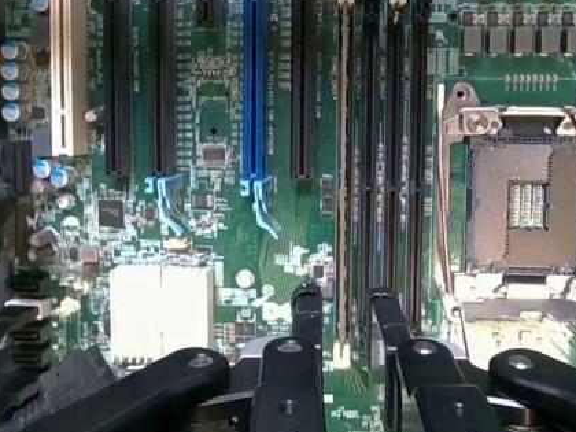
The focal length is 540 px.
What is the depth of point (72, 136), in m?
0.227
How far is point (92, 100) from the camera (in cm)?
24.0
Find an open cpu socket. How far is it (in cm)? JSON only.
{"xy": [534, 207], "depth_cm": 22.8}
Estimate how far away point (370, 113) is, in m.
0.229
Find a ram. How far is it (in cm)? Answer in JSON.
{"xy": [342, 173], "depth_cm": 23.2}
